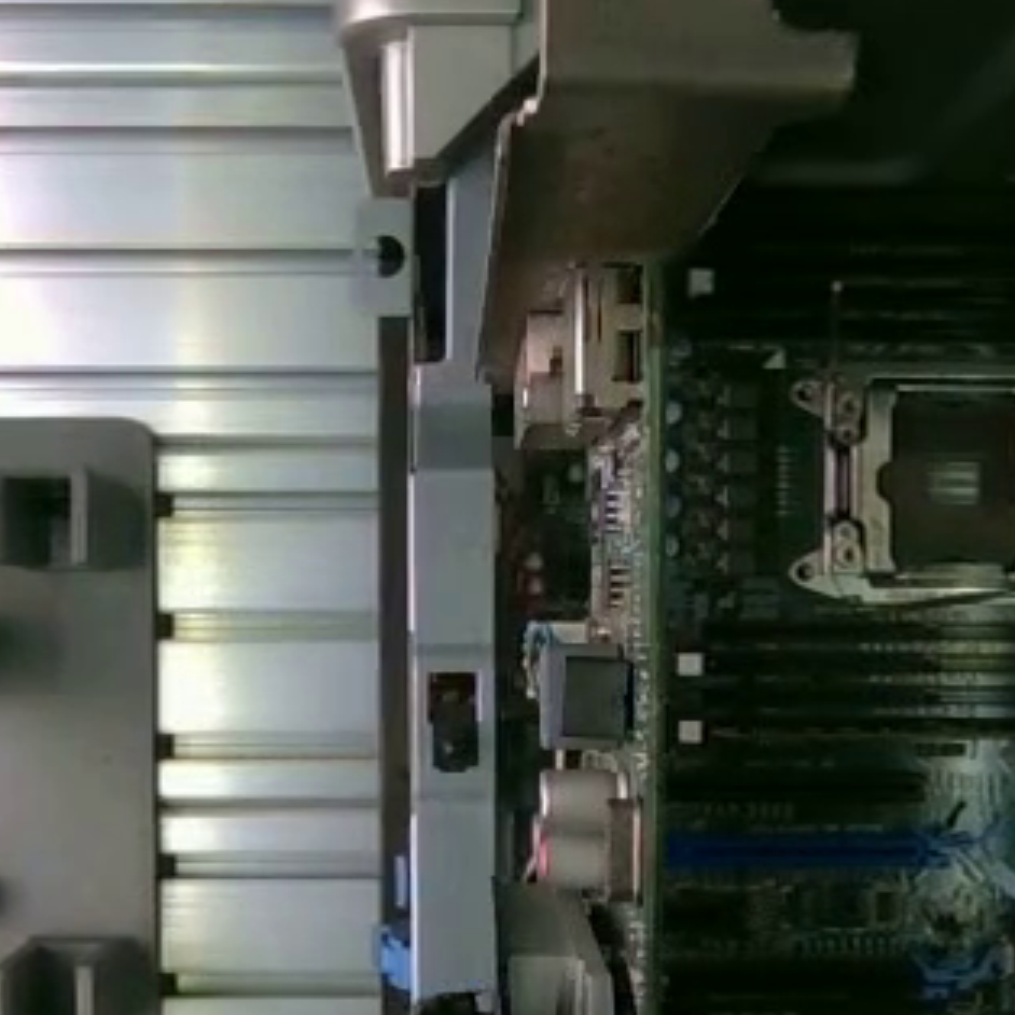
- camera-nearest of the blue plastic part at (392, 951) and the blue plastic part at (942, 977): The blue plastic part at (392, 951).
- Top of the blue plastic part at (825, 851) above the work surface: 1.7cm.
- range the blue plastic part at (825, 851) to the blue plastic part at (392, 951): 17.3cm.
